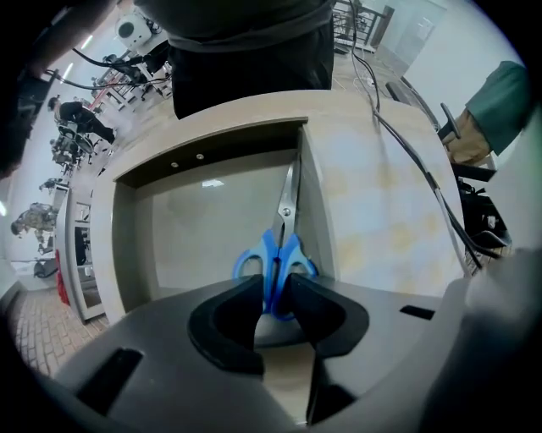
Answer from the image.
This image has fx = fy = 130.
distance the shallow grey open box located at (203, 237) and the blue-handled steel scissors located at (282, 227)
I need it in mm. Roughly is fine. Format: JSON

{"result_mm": 73}

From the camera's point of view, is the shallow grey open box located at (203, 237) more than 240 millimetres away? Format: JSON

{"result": false}

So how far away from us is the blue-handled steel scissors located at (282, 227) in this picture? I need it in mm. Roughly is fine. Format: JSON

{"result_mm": 109}

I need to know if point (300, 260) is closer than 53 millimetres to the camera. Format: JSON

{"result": false}

